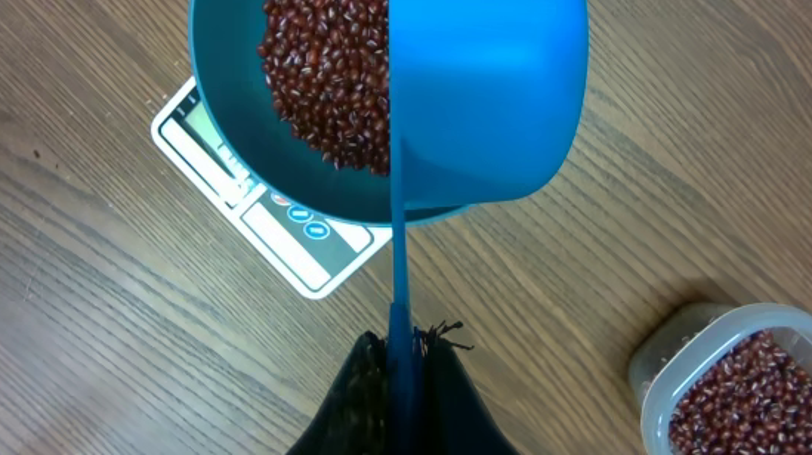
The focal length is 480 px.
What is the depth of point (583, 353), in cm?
32.0
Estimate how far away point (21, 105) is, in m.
0.306
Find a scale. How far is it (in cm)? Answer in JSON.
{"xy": [314, 247], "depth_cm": 29.6}
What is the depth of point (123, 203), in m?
0.311
